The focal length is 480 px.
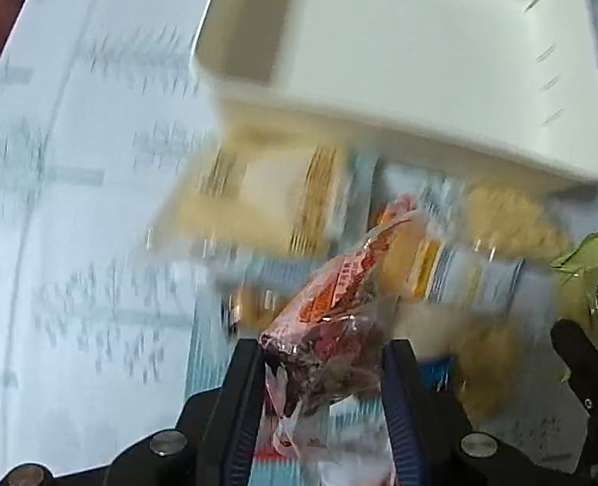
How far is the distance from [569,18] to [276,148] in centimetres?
31.6

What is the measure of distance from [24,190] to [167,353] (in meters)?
0.177

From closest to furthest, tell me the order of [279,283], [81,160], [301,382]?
[301,382], [279,283], [81,160]

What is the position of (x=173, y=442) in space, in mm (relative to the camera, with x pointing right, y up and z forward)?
(-23, -37, 82)

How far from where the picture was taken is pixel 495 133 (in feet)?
1.323

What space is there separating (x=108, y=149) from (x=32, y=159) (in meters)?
0.068

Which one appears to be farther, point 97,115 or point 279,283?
point 97,115

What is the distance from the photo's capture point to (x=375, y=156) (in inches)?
14.20

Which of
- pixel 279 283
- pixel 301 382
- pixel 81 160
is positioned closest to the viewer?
pixel 301 382

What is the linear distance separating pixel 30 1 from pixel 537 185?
0.493 meters

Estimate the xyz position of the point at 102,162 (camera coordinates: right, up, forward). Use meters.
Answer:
(-0.156, 0.063, 0.354)

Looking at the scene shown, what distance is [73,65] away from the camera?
366 mm

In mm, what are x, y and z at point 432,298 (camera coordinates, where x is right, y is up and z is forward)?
(96, -40, 334)

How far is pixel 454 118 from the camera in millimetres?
400

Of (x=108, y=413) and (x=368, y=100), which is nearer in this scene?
(x=108, y=413)

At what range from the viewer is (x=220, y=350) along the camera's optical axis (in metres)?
0.340

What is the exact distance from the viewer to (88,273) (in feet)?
1.111

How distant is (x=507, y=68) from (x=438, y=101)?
0.099 m

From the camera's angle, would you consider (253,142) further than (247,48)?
No

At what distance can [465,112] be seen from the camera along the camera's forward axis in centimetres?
40.3

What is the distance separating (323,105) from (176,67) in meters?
0.160

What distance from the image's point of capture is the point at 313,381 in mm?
122

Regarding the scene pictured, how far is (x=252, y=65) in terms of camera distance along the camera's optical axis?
0.381 meters
